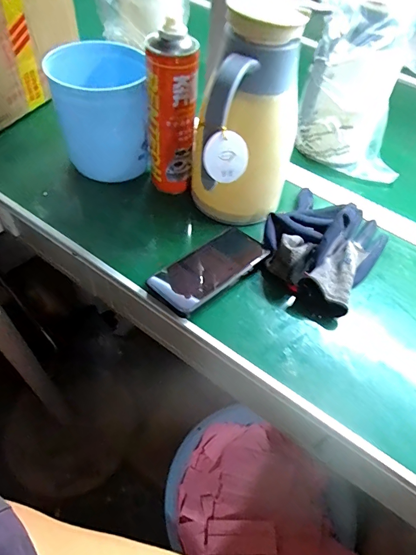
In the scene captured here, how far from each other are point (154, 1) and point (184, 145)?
423 millimetres

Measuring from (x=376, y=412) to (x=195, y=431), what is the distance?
0.432 m

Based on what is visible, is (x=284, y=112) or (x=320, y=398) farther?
(x=284, y=112)

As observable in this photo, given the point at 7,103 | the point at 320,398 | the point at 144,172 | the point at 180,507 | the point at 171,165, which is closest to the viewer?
the point at 320,398

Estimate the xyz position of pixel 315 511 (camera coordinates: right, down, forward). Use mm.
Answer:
(211, 456, 740)

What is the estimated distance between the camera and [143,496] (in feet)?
3.185

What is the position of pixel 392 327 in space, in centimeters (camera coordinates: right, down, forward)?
(23.6, 6.4, 48.5)

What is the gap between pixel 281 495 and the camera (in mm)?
762

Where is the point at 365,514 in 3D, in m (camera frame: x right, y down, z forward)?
(0.293, 0.441, 0.707)

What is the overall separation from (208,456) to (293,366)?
46.7cm

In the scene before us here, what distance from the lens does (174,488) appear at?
70.8 cm

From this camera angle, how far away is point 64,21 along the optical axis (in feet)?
2.244

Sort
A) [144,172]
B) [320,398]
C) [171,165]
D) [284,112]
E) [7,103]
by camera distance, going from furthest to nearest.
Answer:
[7,103] > [144,172] > [171,165] > [284,112] > [320,398]

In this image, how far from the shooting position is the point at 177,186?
564mm

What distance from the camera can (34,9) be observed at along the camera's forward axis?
0.622m

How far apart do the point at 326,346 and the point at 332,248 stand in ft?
0.441

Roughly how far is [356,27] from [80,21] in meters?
0.510

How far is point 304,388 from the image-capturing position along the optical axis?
1.367 feet

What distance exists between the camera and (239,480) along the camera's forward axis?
2.554 feet

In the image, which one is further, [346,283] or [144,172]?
[144,172]

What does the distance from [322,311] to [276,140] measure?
0.732ft

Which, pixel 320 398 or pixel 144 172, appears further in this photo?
pixel 144 172

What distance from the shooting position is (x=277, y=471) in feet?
2.577
